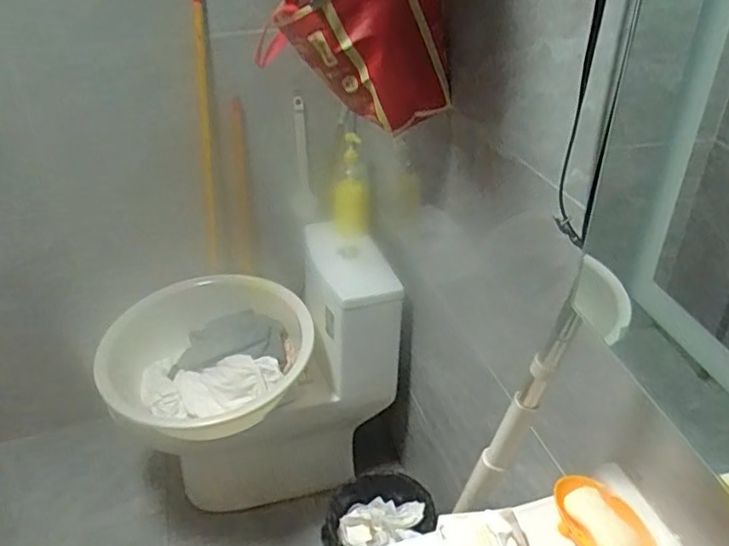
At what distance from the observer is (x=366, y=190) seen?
153.8cm

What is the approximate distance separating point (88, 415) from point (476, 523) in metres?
1.44

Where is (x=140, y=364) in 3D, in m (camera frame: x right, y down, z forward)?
(-0.498, 0.204, 1.362)

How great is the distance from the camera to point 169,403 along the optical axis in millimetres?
1360

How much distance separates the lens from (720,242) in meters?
1.82

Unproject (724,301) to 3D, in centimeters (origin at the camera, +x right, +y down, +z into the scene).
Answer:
(105.8, 8.4, 179.5)

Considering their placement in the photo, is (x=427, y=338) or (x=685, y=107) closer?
(x=685, y=107)

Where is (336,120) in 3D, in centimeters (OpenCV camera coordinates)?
(-6.9, -38.2, 152.5)

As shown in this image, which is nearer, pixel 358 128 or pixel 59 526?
pixel 358 128

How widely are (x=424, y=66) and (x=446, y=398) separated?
2.246 ft

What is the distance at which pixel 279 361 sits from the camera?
1.40 metres

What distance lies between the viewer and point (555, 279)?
87.3 centimetres

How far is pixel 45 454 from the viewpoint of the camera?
1.71 meters

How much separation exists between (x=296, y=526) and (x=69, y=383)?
0.79 m

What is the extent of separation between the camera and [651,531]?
2.156ft

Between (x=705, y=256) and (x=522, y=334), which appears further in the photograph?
(x=705, y=256)

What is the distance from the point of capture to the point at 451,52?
0.95 metres

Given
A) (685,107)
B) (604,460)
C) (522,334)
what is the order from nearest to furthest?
(685,107) → (604,460) → (522,334)

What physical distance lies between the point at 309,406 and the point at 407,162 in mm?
611

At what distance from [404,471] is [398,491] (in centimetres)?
4.9

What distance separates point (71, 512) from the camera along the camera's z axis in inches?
64.50

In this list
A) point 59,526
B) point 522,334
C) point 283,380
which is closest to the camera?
point 522,334

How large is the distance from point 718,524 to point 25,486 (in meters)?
1.67
